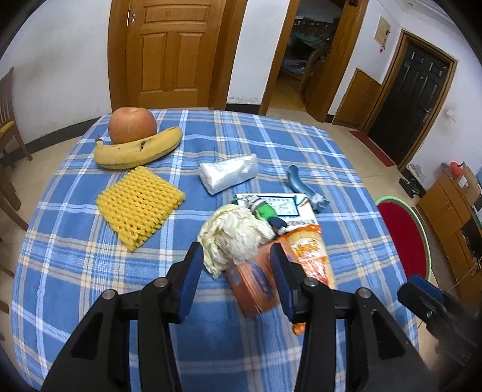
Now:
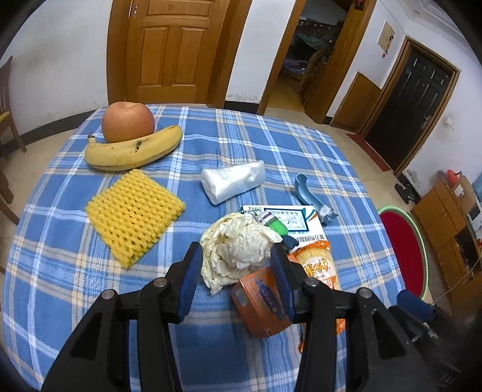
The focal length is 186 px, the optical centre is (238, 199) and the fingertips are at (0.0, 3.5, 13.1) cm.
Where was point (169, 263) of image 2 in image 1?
[170, 246]
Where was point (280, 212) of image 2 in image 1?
[271, 199]
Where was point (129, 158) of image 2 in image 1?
[134, 157]
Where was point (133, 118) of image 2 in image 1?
[137, 121]
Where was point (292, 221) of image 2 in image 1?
[284, 207]
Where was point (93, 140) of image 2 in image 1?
[101, 143]
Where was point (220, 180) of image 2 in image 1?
[216, 172]
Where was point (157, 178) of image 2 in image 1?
[160, 173]
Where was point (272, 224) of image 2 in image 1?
[262, 207]
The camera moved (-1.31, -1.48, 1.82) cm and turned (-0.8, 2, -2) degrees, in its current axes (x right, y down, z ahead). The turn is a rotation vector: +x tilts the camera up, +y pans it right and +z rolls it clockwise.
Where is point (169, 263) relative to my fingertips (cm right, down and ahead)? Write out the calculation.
In image 1: (170, 246)
Lens distortion: too large to triangulate
Depth by eye ≈ 14.6 cm
Right of the camera ≈ -6.0 cm
Down from the camera ≈ 5.5 cm
From the fingertips = (right, down, depth) − fingertips = (-6.0, 5.5, 14.6) − (0.0, 3.5, 13.1) = (-6.0, 2.0, 1.5) cm
Between the fingers? no
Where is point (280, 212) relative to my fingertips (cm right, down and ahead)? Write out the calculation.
In image 1: (271, 199)
Lens distortion: small
With the camera's turn undone = (271, 199) rotated by (0.8, -2, 2) degrees = (264, 197)
Shift in x = 264 − 280 = -16 px
Pixels from centre = 264 − 238 = 26 px
Depth = (focal length × move right − pixels from centre × move ahead) / shift = (186 × (-1.31) − 26 × 1.82) / (-16) = (-243.66 − 47.32) / (-16) = -290.98 / (-16) = 18.2 cm
Right of the camera = (x − centre x) × depth / focal length = (280 − 238) × 18.2 / 186 = 4.1 cm
Down from the camera = (y − centre y) × depth / focal length = (212 − 199) × 18.2 / 186 = 1.3 cm
From the fingertips = (right, down, depth) − fingertips = (4.1, 1.3, 18.2) − (0.0, 3.5, 13.1) = (4.1, -2.2, 5.1) cm
Between the fingers? no
